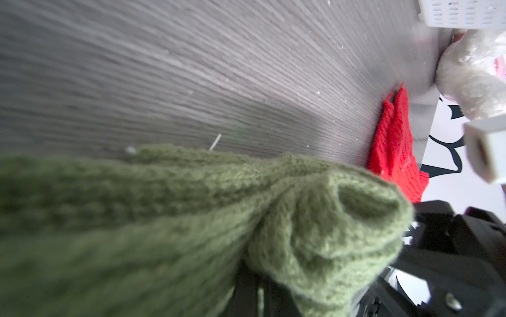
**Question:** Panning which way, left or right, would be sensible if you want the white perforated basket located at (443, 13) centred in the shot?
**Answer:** Right

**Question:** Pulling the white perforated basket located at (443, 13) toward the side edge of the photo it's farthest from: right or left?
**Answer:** Left

